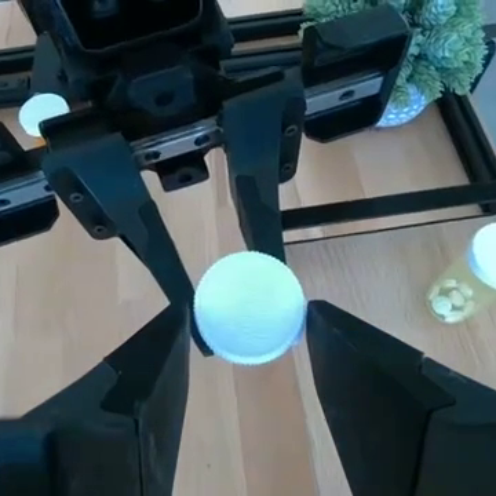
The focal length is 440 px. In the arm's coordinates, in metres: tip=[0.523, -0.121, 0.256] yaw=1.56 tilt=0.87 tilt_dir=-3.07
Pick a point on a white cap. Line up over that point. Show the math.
White cap: pixel (248, 306)
Going straight down, the gripper lands at: (255, 319)
Offset right in the image ≈ -0.001 m
Offset up in the image ≈ 0.002 m
Image right, in the arm's axes = (cos(yaw), sin(yaw)) = (cos(1.56), sin(1.56)) = (0.011, 1.000)
Image up, in the arm's axes = (-sin(yaw), cos(yaw)) = (-1.000, 0.011)
Move = offset right × image right + offset up × image up = -0.001 × (0.011, 1.000) + 0.002 × (-1.000, 0.011) = (-0.002, -0.001) m
New position = tip + move = (0.523, -0.121) + (-0.002, -0.001) = (0.521, -0.122) m
Distance to move = √((-0.002)² + (-0.001)²) = 0.002 m
Lined up before moving (within 0.02 m)? 0.002 < 0.02, so yes
